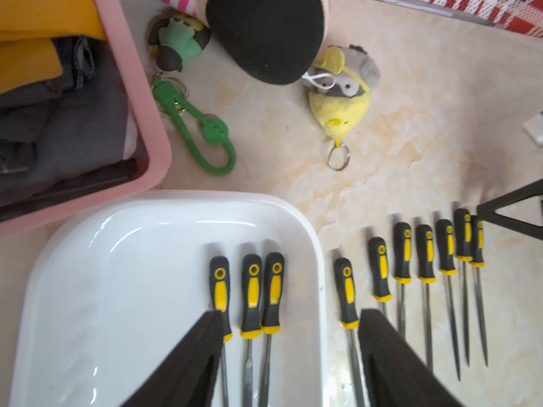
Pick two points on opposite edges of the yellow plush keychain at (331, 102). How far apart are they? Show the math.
True size ≈ 5.7 cm
Edge pixels: (309, 94), (364, 115)
Apparent size = √((364 − 309)² + (115 − 94)²) = 59 px
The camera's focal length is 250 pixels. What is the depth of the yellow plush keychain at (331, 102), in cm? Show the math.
Distance from the camera = focal length × true size / apparent size = 250 × 5.7 / 59 = 24.2 cm
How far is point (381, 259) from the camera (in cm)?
26.0
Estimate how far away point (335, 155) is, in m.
0.28
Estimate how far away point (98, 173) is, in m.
0.14
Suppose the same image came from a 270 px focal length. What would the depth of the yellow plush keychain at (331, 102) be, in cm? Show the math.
Distance from the camera = focal length × true size / apparent size = 270 × 5.7 / 59 = 26.1 cm
